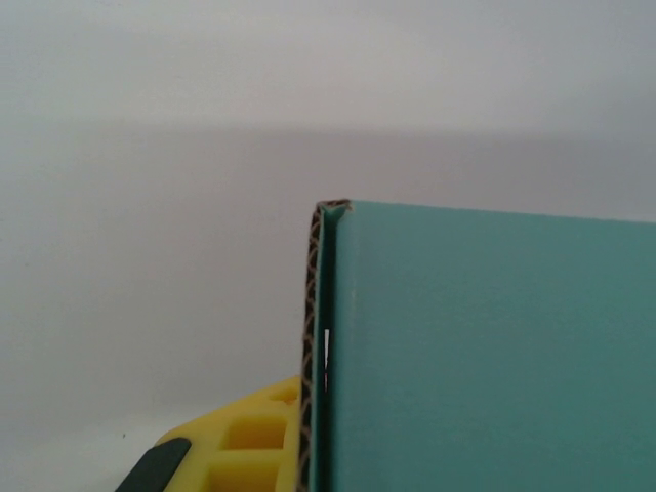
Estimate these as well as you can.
* **less depth (point (493, 167) vs the card at pixel (492, 359)):** card at pixel (492, 359)
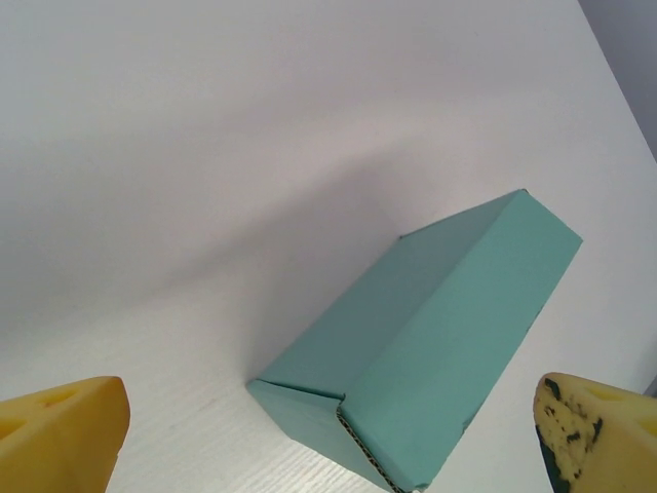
* **less depth (point (423, 194) vs the paper box at pixel (431, 338)):** paper box at pixel (431, 338)
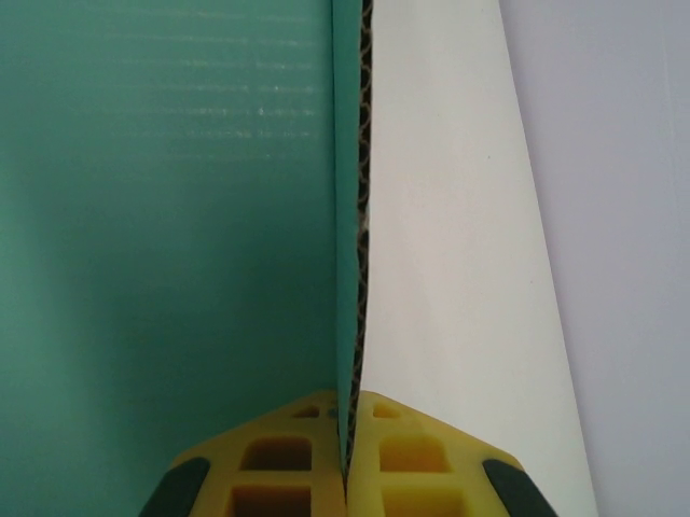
* **less depth (point (656, 453) vs point (547, 71)):** point (547, 71)
